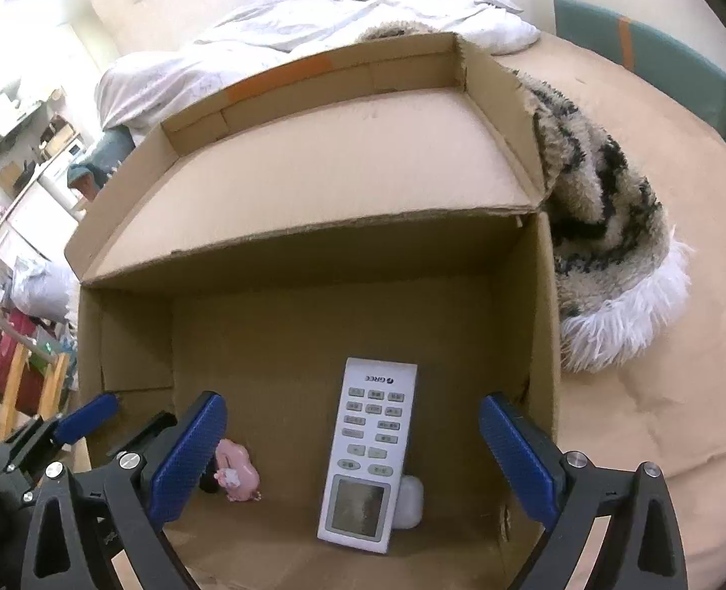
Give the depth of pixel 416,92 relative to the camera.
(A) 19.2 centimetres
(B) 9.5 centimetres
(A) 19.2 centimetres
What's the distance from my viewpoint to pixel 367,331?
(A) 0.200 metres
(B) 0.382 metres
(A) 0.200 metres
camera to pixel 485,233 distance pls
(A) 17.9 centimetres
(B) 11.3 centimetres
(B) 11.3 centimetres
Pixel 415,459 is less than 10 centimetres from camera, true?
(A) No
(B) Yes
(A) No
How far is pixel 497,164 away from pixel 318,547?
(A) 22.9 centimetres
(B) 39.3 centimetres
(A) 22.9 centimetres
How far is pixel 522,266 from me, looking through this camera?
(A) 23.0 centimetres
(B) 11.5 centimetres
(B) 11.5 centimetres
